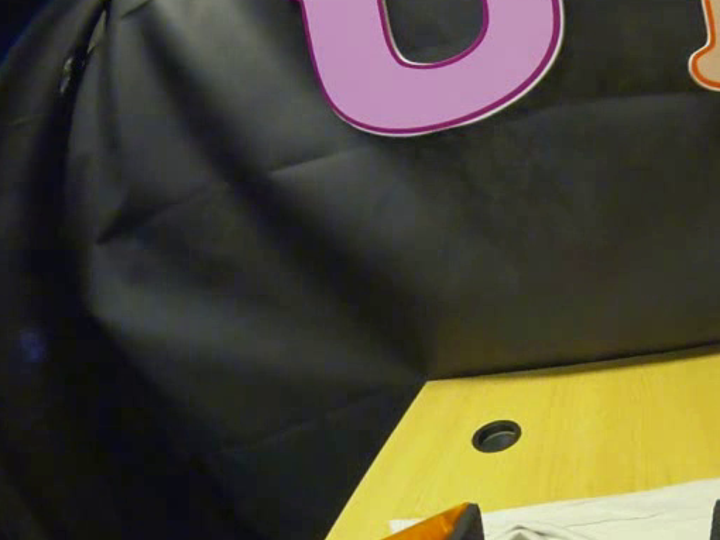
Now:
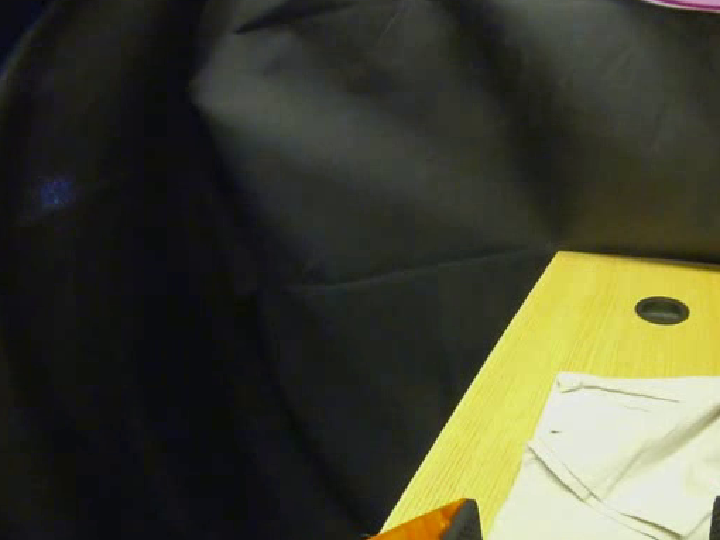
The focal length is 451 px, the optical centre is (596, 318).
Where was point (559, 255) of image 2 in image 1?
[424, 389]
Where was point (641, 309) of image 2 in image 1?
[478, 439]
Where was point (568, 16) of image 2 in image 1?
[334, 173]
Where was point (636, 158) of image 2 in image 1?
[441, 292]
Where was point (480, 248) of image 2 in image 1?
[349, 397]
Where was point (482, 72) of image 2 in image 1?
[288, 247]
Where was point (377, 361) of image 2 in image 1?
[307, 501]
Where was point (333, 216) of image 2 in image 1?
[227, 390]
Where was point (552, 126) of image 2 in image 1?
[361, 281]
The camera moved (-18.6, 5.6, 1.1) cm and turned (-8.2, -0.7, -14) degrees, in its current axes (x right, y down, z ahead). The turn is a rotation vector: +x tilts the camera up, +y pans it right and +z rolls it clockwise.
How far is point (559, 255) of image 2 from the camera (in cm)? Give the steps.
Same point in image 1: (424, 389)
Lens distortion: too large to triangulate
Estimated depth: about 55.6 cm
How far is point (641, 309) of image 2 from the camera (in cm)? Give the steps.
Same point in image 1: (478, 439)
Lens distortion: too large to triangulate
Estimated depth: about 46.2 cm
